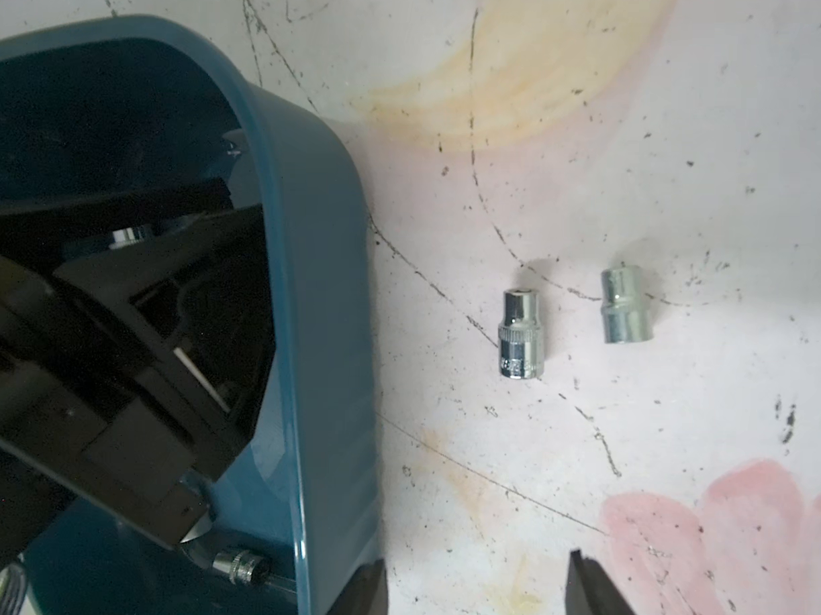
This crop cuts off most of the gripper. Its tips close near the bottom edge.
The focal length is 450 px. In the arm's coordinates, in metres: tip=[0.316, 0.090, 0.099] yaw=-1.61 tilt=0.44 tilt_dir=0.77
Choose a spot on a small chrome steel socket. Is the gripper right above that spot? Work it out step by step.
Small chrome steel socket: pixel (520, 332)
Spot straight below the gripper: (547, 433)
Offset right in the image ≈ -0.008 m
Offset up in the image ≈ 0.040 m
Image right, in the arm's axes = (cos(yaw), sin(yaw)) = (cos(-1.61), sin(-1.61)) = (-0.039, -0.999)
Image up, in the arm's axes = (-sin(yaw), cos(yaw)) = (0.999, -0.039)
Move = offset right × image right + offset up × image up = -0.008 × (-0.039, -0.999) + 0.040 × (0.999, -0.039) = (0.040, 0.006) m
Target = tip + move = (0.316, 0.090) + (0.040, 0.006) = (0.356, 0.096) m
Length of the move = √(0.040² + 0.006²) = 0.040 m
Lined up (within 0.02 m)? 0.040 ≥ 0.02, so no
